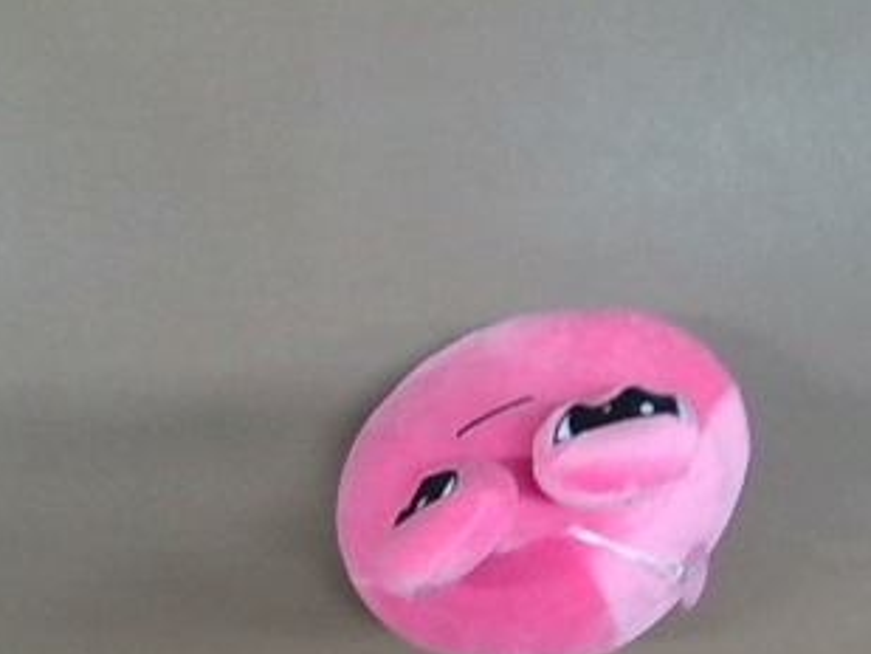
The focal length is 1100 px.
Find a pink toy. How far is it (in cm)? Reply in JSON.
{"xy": [545, 483], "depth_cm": 38.6}
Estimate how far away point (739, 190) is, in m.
0.525
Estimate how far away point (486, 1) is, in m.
0.523
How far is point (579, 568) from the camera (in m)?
0.429
